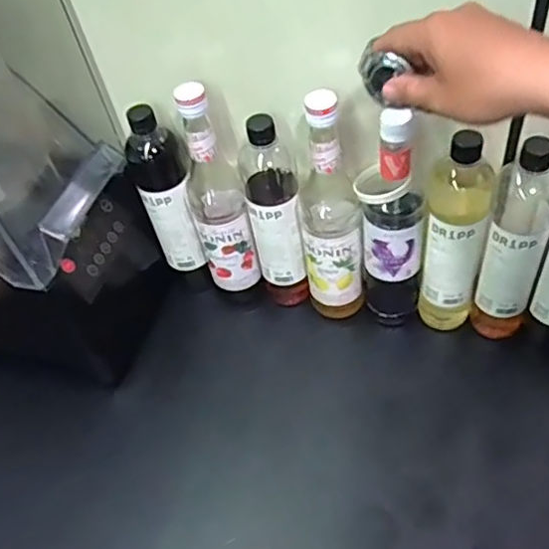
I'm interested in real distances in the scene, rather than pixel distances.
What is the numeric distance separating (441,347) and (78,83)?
0.54 metres

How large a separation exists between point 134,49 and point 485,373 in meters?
0.56

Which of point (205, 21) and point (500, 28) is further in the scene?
point (205, 21)

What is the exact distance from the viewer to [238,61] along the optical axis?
0.64m

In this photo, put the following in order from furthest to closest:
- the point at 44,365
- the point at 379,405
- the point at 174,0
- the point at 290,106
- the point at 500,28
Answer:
the point at 44,365 → the point at 379,405 → the point at 290,106 → the point at 174,0 → the point at 500,28

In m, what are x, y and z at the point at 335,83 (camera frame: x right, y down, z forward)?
(0.064, -0.199, 0.631)

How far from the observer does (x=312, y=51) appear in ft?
2.02

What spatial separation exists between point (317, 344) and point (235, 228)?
0.20 m

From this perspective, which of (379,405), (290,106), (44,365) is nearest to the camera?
(290,106)

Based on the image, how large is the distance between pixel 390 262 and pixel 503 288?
13.4cm

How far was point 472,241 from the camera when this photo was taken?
0.64 meters

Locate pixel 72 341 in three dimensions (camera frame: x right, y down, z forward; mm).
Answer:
(-268, 90, 806)

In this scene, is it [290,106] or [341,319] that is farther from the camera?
[341,319]

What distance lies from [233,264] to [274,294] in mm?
84

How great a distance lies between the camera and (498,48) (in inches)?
14.37

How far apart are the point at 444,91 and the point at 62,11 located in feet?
1.41

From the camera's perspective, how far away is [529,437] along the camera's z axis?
2.190ft

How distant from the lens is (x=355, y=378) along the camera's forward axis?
2.501 ft

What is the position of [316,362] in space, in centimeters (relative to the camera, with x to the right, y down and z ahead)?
(5.6, 11.7, 79.2)

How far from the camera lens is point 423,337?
0.78 meters

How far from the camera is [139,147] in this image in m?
0.70

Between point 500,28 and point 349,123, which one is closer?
point 500,28

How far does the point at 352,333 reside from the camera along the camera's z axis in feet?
2.60
